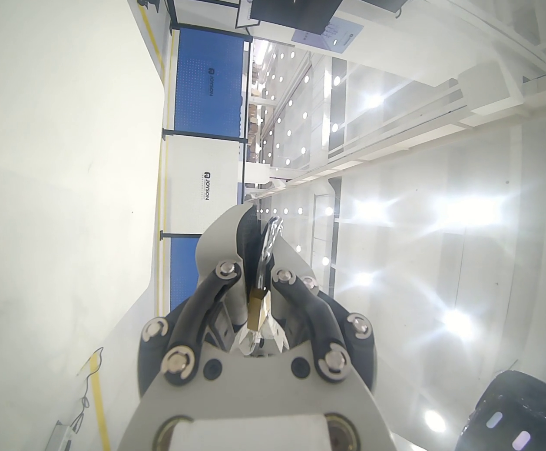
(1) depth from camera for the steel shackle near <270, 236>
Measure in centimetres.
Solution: 11.5 centimetres
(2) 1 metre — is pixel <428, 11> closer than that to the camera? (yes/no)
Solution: no
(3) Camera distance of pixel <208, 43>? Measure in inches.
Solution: 107.3 inches
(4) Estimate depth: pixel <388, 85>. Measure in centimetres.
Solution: 414.5 centimetres
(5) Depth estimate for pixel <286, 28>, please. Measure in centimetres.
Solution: 264.9 centimetres
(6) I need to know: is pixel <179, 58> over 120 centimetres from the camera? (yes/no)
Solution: yes
